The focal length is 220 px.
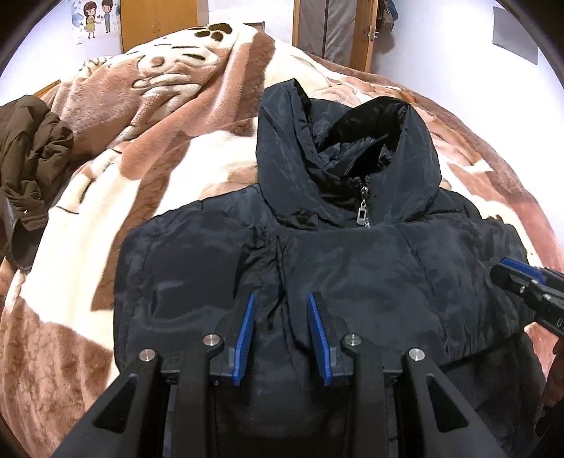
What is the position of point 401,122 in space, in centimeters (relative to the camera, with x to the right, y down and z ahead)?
(18.4, -18.0, 25.2)

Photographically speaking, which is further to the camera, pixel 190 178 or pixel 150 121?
pixel 150 121

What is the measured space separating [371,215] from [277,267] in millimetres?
130

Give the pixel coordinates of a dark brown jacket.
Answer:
(28,165)

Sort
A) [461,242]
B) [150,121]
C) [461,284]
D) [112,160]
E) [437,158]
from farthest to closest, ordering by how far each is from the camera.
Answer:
[150,121], [112,160], [437,158], [461,242], [461,284]

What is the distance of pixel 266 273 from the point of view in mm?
155

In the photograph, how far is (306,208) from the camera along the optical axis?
8.58 inches

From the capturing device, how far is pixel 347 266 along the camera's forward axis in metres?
0.146

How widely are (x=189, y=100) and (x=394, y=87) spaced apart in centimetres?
87.1

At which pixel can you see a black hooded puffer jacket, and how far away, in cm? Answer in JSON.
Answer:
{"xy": [352, 267], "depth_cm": 14.4}

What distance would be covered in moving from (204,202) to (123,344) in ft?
0.545

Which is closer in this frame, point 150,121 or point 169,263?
point 169,263

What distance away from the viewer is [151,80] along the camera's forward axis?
0.304 metres

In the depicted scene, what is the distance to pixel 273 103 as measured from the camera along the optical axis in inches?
9.74

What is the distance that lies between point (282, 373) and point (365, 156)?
0.730 feet

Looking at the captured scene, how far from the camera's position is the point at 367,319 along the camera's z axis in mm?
123

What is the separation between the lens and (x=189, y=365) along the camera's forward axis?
6.0 cm

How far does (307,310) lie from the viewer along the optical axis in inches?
5.19

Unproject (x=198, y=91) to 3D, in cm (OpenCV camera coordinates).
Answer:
(-18.9, -35.3, 39.3)
